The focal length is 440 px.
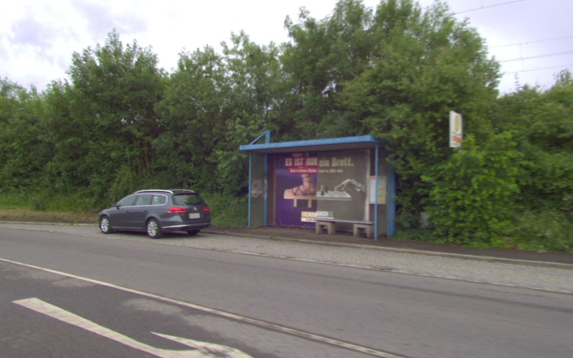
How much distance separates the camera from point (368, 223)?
1283cm

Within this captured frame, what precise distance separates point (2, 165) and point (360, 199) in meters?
24.9

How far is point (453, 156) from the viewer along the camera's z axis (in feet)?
38.1

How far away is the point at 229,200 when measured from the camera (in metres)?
19.2

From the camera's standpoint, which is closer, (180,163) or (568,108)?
(568,108)

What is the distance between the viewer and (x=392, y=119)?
12.6 metres

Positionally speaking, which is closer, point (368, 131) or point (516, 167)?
point (516, 167)

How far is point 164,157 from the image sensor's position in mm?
21440

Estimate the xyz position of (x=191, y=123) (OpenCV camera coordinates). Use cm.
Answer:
(-406, -231, 1862)

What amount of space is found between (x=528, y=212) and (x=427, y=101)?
3.89m

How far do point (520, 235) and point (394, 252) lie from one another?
128 inches

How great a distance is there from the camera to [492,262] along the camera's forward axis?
9.21m

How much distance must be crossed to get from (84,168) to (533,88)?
20.2 meters

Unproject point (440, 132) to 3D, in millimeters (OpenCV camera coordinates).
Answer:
(4277, -1244, 12397)

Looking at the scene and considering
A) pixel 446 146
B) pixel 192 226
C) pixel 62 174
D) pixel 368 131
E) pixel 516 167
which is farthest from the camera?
pixel 62 174

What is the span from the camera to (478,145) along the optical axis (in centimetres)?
1127

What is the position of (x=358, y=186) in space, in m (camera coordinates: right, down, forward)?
(2.24, 0.21, 13.90)

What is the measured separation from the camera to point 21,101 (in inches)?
1322

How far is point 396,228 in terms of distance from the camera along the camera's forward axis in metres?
13.2

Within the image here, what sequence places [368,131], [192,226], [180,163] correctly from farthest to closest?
[180,163] > [368,131] > [192,226]

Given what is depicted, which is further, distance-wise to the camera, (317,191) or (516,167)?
(317,191)

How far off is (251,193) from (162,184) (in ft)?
22.5

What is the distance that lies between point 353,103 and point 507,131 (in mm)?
4476
